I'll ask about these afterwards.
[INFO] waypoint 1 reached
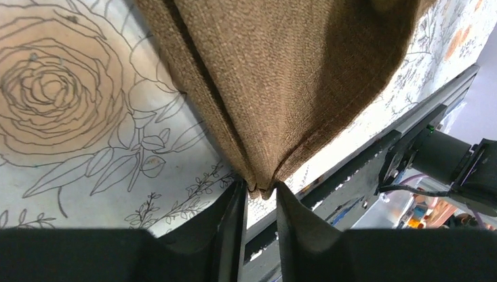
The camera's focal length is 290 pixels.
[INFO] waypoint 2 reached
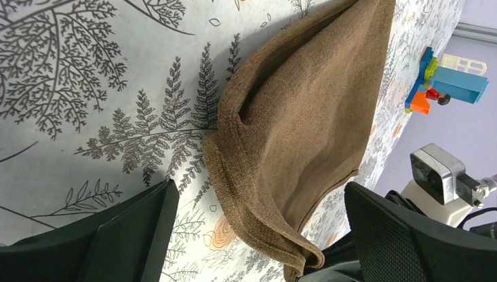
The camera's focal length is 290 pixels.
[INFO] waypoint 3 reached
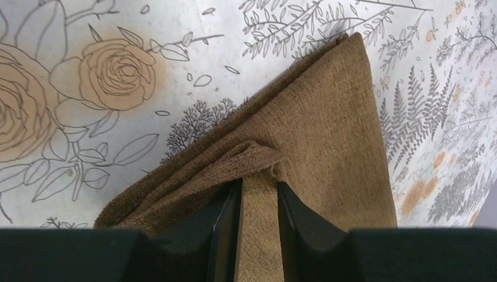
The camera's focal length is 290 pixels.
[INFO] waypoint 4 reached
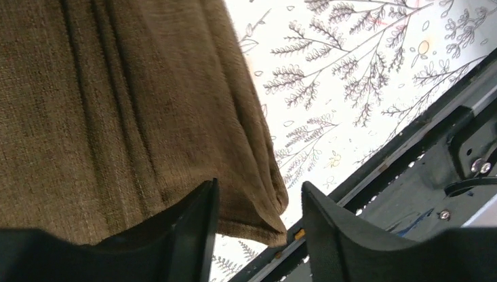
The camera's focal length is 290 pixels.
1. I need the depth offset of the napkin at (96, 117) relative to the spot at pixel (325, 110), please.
-2.1 inches
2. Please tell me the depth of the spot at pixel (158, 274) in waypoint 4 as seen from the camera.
2.6 inches
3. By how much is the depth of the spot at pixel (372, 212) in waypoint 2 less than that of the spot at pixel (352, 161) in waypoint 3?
3.3 inches
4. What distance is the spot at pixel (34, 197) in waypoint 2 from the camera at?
4.1 inches
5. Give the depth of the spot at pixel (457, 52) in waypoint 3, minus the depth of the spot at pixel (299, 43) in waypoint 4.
3.7 inches
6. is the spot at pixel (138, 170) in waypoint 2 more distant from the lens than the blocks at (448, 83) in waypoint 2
No
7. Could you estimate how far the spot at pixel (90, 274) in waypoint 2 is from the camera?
3.0 inches
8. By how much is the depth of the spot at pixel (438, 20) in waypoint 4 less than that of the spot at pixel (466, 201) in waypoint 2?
2.0 inches
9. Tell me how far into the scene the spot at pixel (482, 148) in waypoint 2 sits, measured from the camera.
27.5 inches
